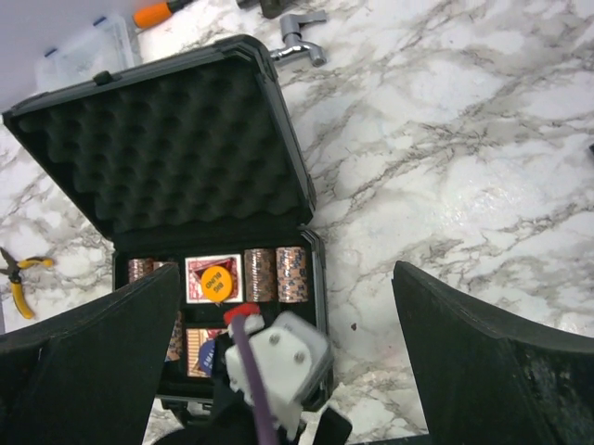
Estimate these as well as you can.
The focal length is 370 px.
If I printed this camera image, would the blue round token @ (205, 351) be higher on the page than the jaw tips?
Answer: no
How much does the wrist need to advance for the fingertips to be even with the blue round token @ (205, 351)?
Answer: 105 mm
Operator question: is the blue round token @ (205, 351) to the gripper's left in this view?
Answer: yes
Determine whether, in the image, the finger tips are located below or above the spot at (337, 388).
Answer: above
